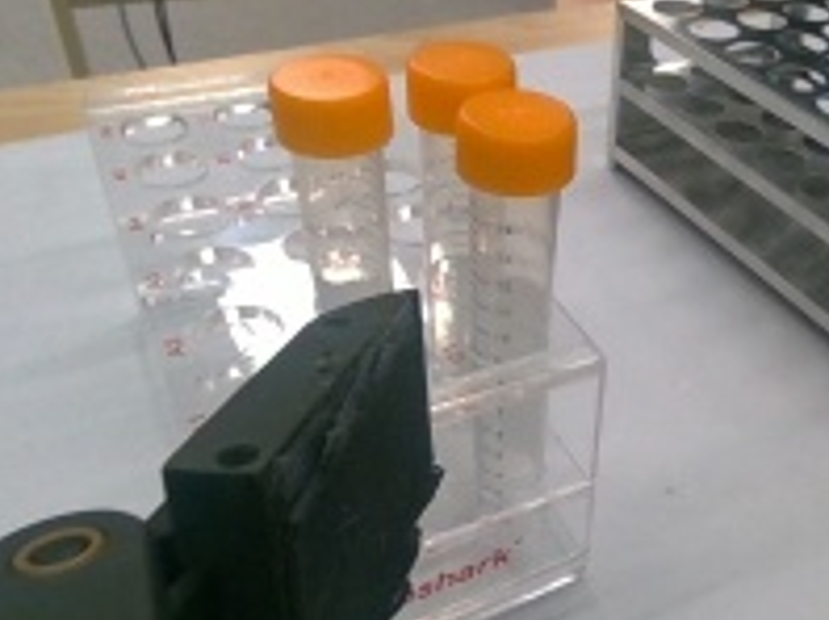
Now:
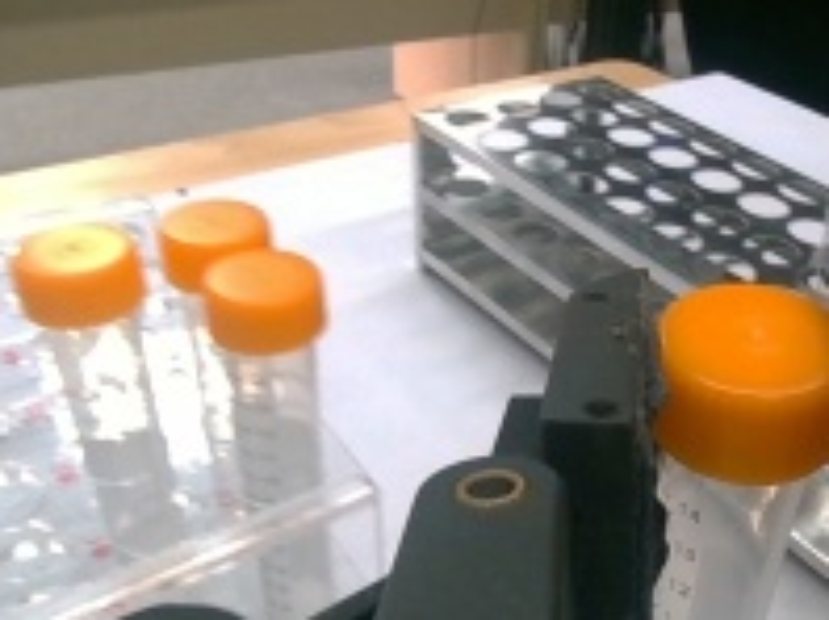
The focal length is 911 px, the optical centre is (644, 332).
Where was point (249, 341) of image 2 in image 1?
[499, 180]
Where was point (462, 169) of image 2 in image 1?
[662, 64]
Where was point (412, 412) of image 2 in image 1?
[603, 306]
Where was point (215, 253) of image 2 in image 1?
[464, 91]
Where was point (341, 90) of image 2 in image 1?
[504, 12]
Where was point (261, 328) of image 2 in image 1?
[512, 168]
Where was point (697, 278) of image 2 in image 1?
out of view
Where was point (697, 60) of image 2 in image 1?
out of view
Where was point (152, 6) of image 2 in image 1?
out of view
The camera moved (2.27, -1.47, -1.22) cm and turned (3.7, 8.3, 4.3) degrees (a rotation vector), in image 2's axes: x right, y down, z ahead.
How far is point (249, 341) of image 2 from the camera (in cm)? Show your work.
Same point in image 1: (499, 180)
Lens distortion: small
Corrected for the turn = (499, 180) rotated by (-3.7, -8.3, -4.3) degrees = (352, 252)
Parallax in x = 352 - 249 = 103 px
Pixels from centre = 352 - 644 = -292 px
Depth = (focal length * move right - pixels from centre * move ahead) / parallax = (911 * 2.27 - (-292) * (-1.22)) / 103 = (2067.97 - 356.24) / 103 = 1711.73 / 103 = 16.6 cm
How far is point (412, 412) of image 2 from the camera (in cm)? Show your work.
Same point in image 1: (603, 306)
Lens distortion: small
Corrected for the turn = (603, 306) rotated by (-3.7, -8.3, -4.3) degrees = (469, 373)
Parallax in x = 469 - 412 = 57 px
Pixels from centre = 469 - 644 = -175 px
Depth = (focal length * move right - pixels from centre * move ahead) / parallax = (911 * 2.27 - (-175) * (-1.22)) / 57 = (2067.97 - 213.5) / 57 = 1854.47 / 57 = 32.5 cm
